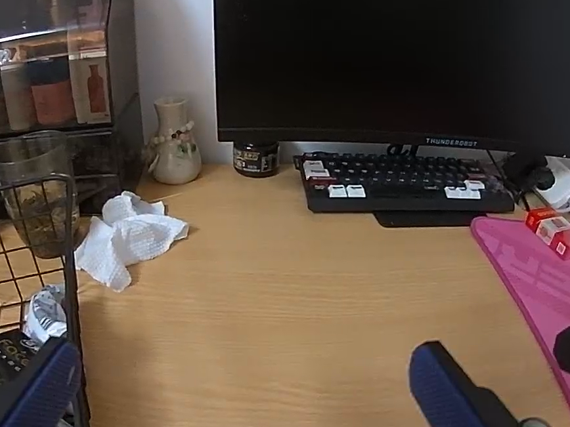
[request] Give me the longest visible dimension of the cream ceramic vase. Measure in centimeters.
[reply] Around 11.8 centimeters long.
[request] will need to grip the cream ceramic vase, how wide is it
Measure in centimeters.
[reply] About 5.7 centimeters across.
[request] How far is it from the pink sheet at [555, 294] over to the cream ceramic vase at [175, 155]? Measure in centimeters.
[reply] Roughly 50.2 centimeters in a straight line.
